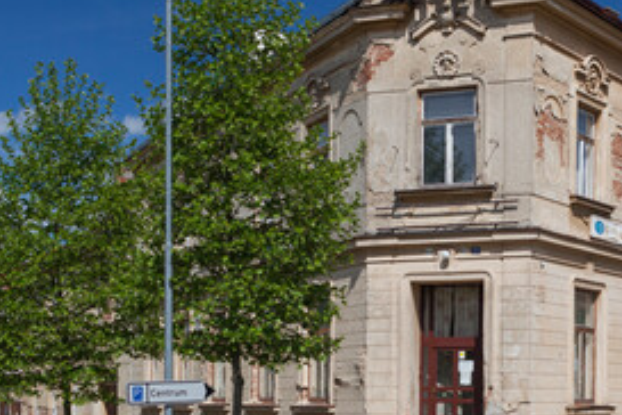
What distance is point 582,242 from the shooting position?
22406 mm

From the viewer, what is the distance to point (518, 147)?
70.3ft

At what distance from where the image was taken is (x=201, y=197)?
1677 cm

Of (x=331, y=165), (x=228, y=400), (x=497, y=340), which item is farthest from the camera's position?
(x=228, y=400)

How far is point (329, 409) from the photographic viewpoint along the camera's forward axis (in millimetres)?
22620

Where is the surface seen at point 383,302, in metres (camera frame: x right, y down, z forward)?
(1.40, 1.83, 21.80)

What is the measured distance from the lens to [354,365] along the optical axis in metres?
22.0

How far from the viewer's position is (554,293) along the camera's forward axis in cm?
2178

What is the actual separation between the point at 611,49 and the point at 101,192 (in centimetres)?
1116

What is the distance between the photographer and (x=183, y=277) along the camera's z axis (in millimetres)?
17062

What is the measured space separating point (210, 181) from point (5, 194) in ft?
25.8

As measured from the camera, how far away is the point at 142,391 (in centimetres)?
1593

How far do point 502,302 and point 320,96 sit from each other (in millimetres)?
6160

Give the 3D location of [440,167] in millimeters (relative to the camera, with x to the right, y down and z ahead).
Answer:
(2535, -778, 22144)

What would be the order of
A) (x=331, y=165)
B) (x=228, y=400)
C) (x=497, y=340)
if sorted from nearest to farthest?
1. (x=331, y=165)
2. (x=497, y=340)
3. (x=228, y=400)

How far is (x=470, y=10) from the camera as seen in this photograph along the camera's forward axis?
22.0m

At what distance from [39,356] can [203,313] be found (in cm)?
701

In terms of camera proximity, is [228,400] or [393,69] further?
[228,400]

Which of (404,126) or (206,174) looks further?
(404,126)

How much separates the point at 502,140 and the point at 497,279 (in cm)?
264

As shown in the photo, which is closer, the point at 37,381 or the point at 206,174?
the point at 206,174

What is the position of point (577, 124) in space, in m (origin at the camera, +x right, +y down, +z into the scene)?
(5.46, -1.70, 23.29)

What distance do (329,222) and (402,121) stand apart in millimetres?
6011
